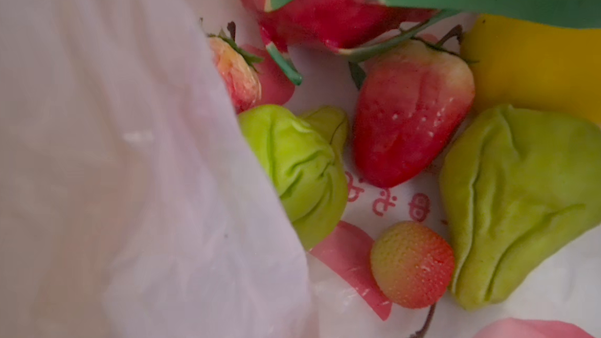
The estimated width of the red fruit at x=416, y=96 is 0.051 m.
The range from the camera to the red fruit at x=416, y=96 is 0.175 m.
In this image, the depth of the lemon at x=542, y=67 is roughly 0.166 m.
